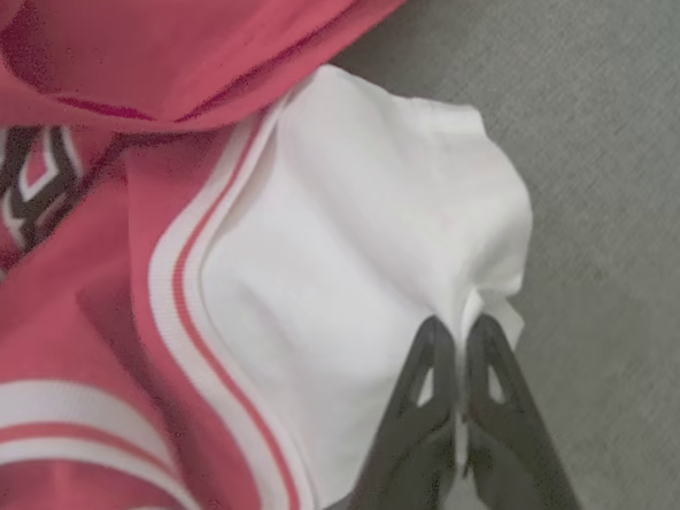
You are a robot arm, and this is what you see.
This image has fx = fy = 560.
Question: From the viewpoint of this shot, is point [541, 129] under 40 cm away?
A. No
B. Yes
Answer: B

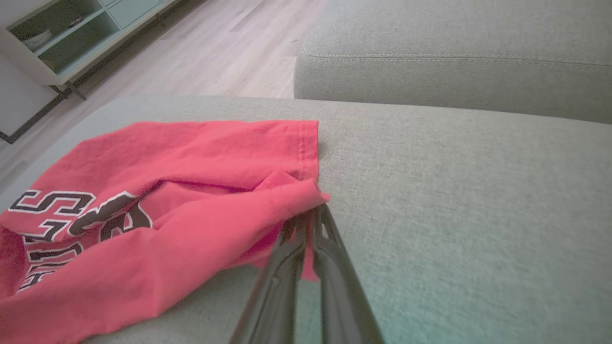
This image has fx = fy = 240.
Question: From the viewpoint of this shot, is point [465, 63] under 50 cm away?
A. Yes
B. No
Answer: A

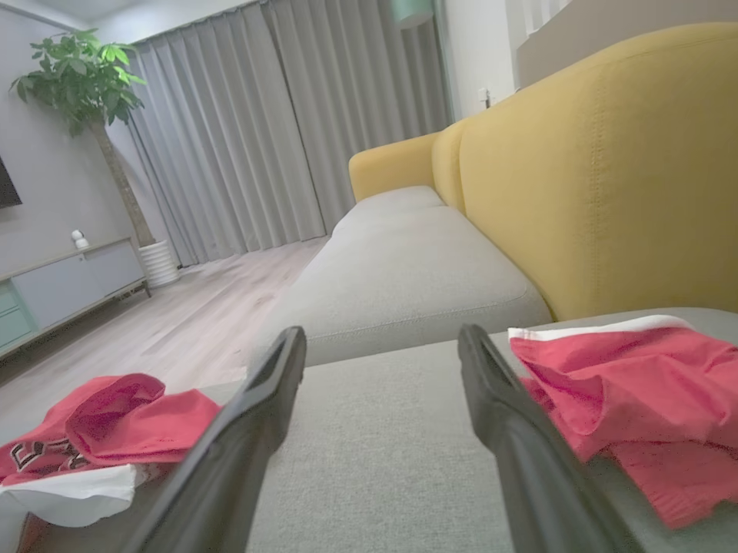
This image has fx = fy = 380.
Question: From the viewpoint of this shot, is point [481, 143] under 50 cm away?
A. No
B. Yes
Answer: A

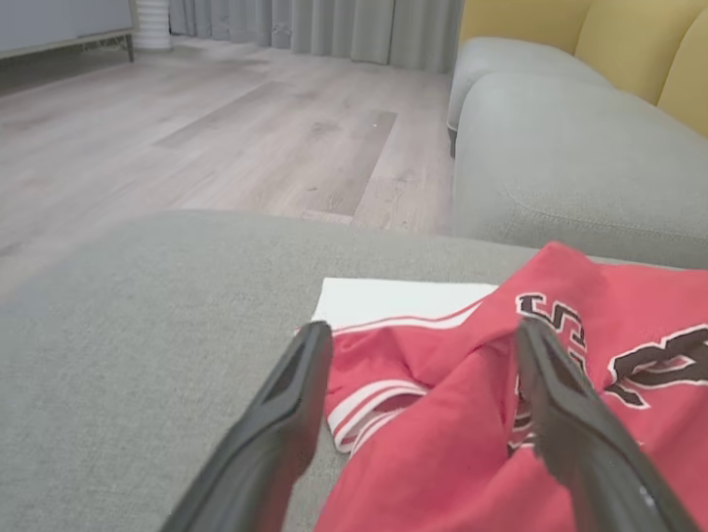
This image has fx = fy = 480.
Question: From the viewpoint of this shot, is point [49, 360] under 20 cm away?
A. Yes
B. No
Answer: B

